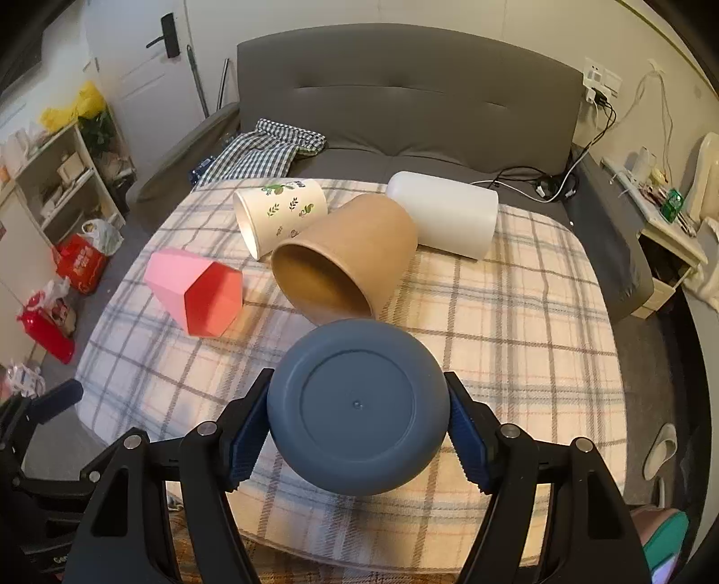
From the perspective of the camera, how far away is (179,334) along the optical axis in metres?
0.219

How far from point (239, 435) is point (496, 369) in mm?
193

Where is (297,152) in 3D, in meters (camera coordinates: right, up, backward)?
(-0.184, 0.447, -0.732)

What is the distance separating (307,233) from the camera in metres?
0.171

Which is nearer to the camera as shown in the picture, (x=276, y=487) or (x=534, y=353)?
(x=276, y=487)

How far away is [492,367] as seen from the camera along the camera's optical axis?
198 millimetres

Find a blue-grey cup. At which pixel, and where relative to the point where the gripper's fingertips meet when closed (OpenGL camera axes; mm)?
(357, 413), offset (-1, -1, 43)

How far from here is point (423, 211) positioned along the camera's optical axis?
224 mm

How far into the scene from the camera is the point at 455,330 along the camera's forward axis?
0.716 feet

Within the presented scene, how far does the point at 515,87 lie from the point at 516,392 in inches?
32.95

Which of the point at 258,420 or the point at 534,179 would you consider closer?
the point at 258,420

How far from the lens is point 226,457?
0.064m

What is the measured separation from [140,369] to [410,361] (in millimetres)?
251

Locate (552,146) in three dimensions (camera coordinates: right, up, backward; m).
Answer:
(0.603, 0.484, -0.600)

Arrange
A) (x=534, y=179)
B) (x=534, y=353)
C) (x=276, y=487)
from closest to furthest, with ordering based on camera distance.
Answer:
(x=276, y=487) < (x=534, y=353) < (x=534, y=179)

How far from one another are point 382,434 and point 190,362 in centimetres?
19.5

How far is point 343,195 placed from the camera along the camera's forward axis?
32.4 cm

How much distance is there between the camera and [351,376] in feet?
0.300
